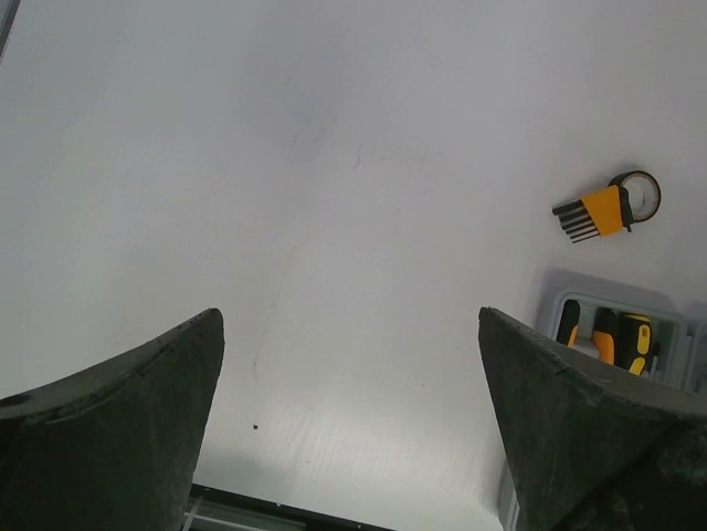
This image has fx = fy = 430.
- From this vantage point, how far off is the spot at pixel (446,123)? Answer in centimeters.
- 32.9 cm
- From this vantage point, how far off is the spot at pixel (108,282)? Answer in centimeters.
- 29.6 cm
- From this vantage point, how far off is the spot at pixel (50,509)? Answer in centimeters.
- 6.8 cm
